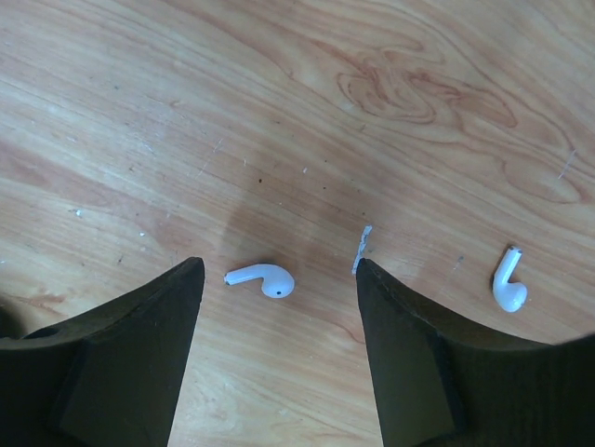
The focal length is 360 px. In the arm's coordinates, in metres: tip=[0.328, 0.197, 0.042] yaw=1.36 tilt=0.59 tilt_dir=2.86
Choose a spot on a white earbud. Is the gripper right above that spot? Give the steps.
White earbud: at (277, 281)
Where the gripper would land: (278, 247)
Offset right in the picture ≈ -0.001 m
Offset up in the picture ≈ -0.015 m
Picture right, in the arm's axes = (cos(yaw), sin(yaw)) = (cos(1.36), sin(1.36)) = (0.209, 0.978)
Picture up, in the arm's axes = (-sin(yaw), cos(yaw)) = (-0.978, 0.209)
Move = offset right × picture right + offset up × picture up = -0.001 × (0.209, 0.978) + (-0.015) × (-0.978, 0.209) = (0.014, -0.004) m
New position = tip + move = (0.328, 0.197) + (0.014, -0.004) = (0.342, 0.193) m
Distance to move = √(0.014² + (-0.004)²) = 0.015 m
Lined up (within 0.02 m)? 0.015 < 0.02, so yes
